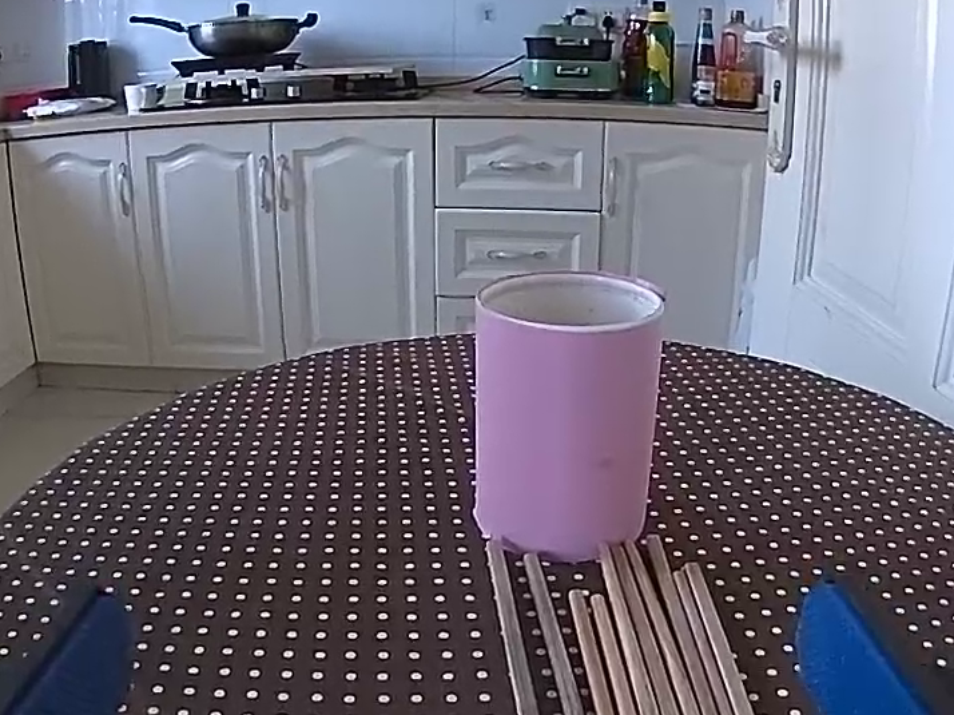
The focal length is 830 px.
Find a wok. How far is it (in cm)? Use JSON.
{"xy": [249, 34], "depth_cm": 186.5}
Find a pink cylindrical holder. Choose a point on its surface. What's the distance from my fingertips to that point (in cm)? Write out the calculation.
Where the fingertips would meet: at (468, 577), depth ≈ 13.1 cm
Pink cylindrical holder: at (568, 348), depth ≈ 28.6 cm
Ahead = object depth − fingertip depth = 28.6 − 13.1 = 15.5 cm
Right of the fingertips ≈ 3.5 cm
Down from the fingertips ≈ -4.0 cm
Straight-line distance = √(ahead² + right² + down²) = √(15.5² + 3.5² + (-4.0)²) = 16.4 cm
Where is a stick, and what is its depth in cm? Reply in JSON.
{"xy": [501, 590], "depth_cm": 29.8}
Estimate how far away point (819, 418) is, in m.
0.444
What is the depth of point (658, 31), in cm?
174.1
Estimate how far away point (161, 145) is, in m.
1.765
